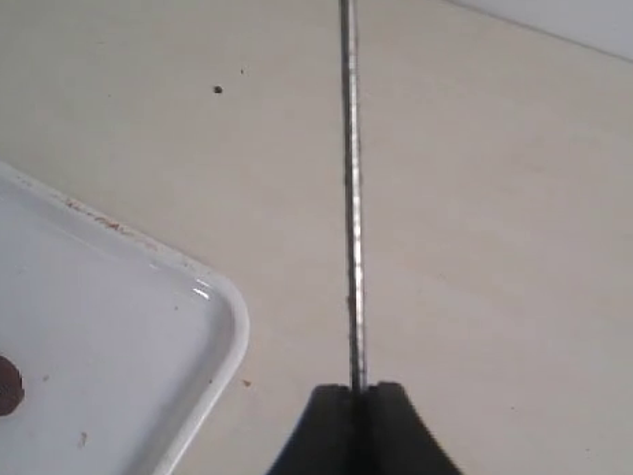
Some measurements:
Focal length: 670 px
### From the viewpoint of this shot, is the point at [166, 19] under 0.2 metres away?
No

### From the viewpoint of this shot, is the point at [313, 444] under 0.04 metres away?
No

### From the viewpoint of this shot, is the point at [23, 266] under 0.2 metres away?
No

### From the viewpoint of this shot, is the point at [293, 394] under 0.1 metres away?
No

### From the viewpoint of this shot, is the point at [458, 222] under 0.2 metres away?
No

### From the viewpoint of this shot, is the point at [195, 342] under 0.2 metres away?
No

